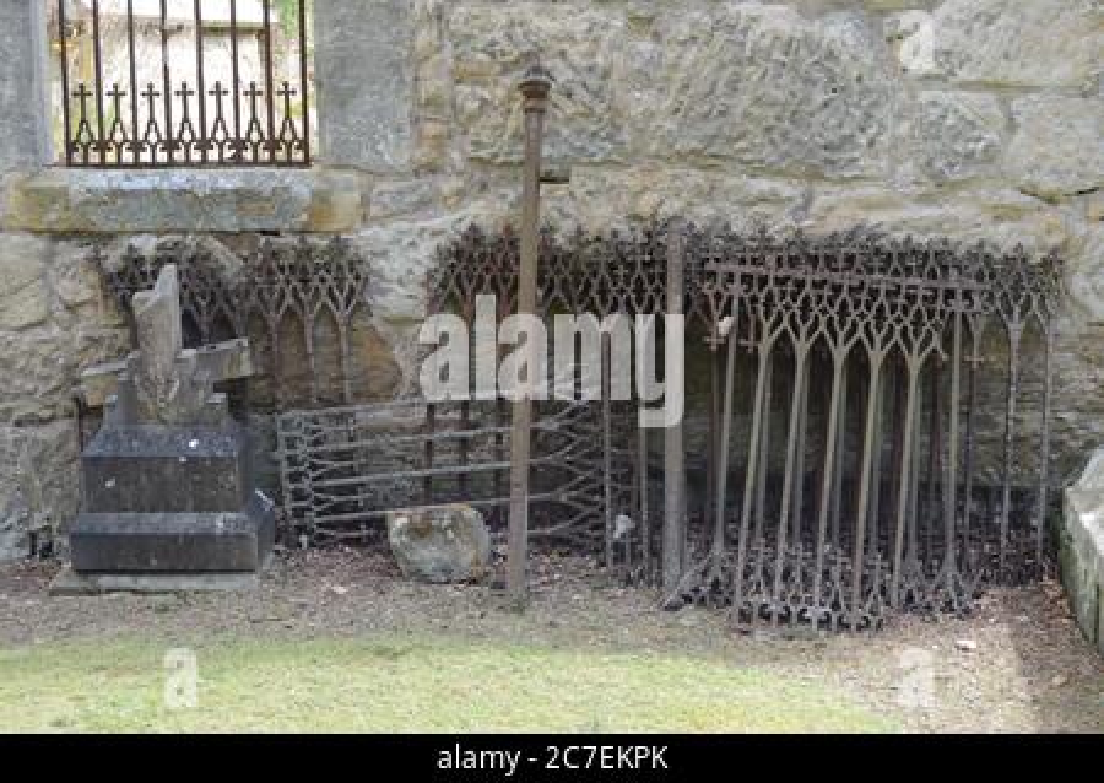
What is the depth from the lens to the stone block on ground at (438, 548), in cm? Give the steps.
Edges: (388, 543), (490, 543)
True size across the line of sight ≈ 28.4 cm
Size in the image = 490 − 388 = 102 px
Focal length ≈ 1370 px
Distance = focal length × true size / size in the image = 1370 × 28.4 / 102 = 381.5 cm
